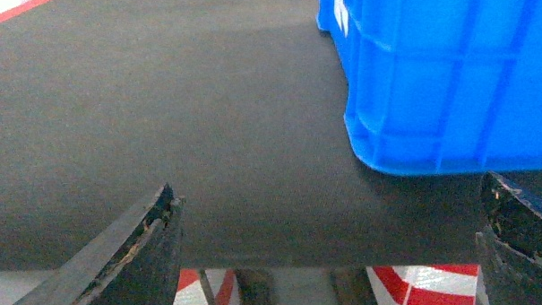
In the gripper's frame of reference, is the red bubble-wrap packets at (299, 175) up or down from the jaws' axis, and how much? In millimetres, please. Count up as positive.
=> not in this picture
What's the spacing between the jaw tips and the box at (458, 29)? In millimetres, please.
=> 123
